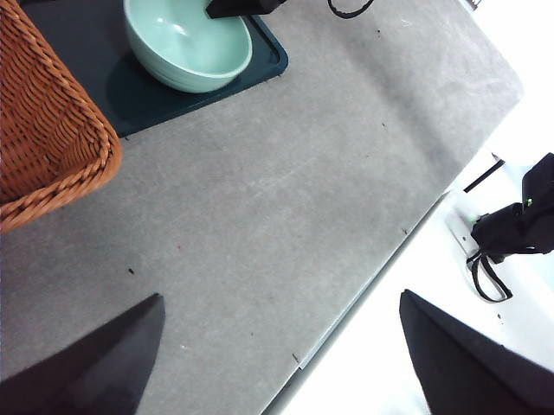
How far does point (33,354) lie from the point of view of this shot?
26.2cm
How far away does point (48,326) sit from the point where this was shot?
27.2cm
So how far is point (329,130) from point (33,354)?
37.6cm
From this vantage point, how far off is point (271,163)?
42.5cm
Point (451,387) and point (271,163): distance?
34.9cm
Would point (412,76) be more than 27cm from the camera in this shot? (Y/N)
Y
